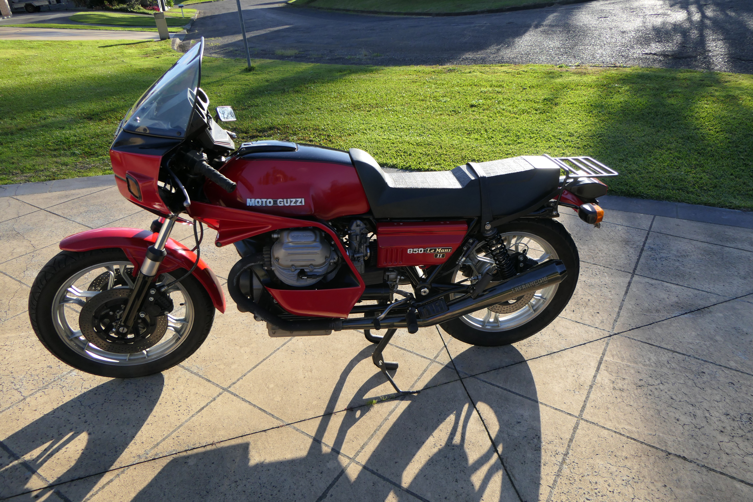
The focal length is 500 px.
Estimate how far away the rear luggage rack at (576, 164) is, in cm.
194.4
